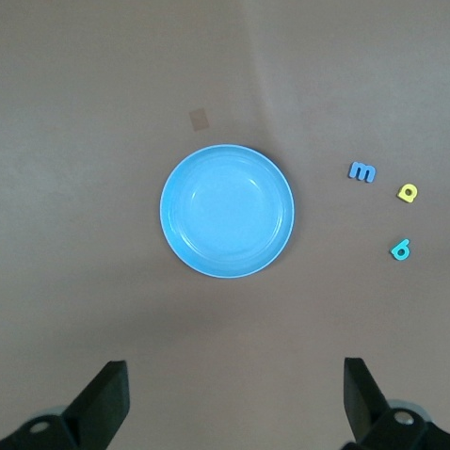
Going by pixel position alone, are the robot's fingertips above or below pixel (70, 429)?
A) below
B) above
B
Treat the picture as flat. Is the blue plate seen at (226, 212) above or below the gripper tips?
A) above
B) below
A
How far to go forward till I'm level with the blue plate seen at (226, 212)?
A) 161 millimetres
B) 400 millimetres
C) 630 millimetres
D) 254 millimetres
B
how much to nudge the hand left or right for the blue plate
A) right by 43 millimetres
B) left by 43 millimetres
B
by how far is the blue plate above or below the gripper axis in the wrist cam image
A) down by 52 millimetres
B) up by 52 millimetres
B
